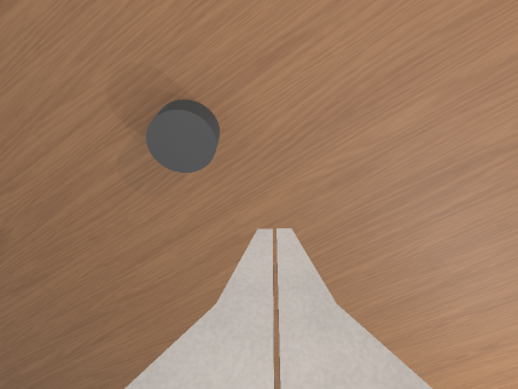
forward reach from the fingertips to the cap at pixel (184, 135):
5.8 inches
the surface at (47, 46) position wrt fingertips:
6.0 inches left, then 0.6 inches up, then 6.6 inches forward
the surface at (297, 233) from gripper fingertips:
9.0 inches
